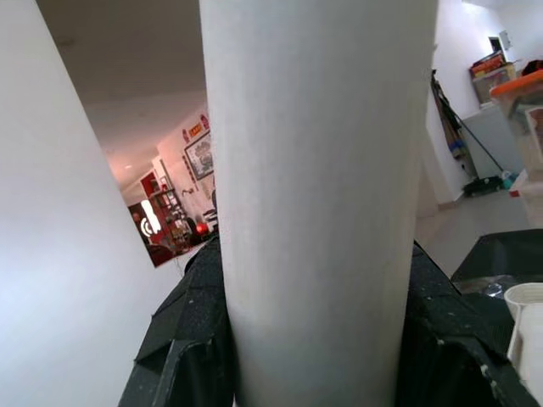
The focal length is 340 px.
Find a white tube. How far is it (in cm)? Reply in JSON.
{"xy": [317, 84], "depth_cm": 5.1}
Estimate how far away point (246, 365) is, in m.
0.064
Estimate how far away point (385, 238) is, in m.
0.055
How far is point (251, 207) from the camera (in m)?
0.055
